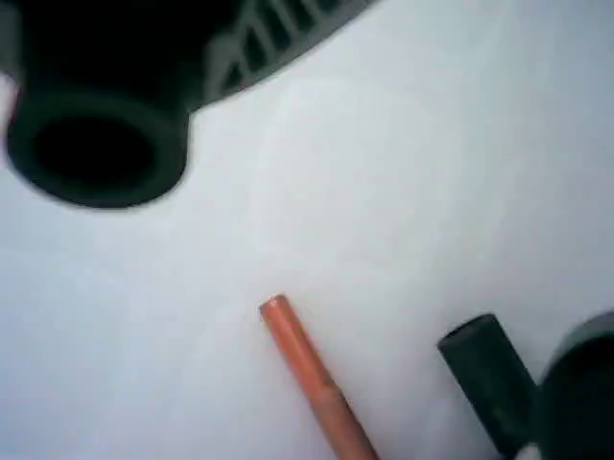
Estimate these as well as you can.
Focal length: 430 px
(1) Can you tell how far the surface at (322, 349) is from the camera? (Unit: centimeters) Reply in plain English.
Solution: The surface at (322, 349) lies at roughly 27.7 centimeters from the camera.
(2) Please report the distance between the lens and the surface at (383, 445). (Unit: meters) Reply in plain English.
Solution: Relative to the camera, the surface at (383, 445) sits at a depth of 0.283 meters.
